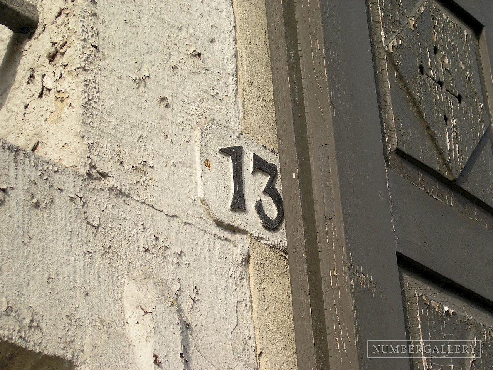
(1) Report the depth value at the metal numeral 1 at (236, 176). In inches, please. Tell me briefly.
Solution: 36.3 inches.
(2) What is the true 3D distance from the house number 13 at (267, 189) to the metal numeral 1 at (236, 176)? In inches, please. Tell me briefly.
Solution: Best guess: 1.9 inches.
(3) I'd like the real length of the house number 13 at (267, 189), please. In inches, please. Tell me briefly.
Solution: 4.1 inches, roughly.
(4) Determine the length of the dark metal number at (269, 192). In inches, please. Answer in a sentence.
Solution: It comes to about 3.6 inches.
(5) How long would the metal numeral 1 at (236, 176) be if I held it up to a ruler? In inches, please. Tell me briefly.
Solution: Somewhere around 2.8 inches.
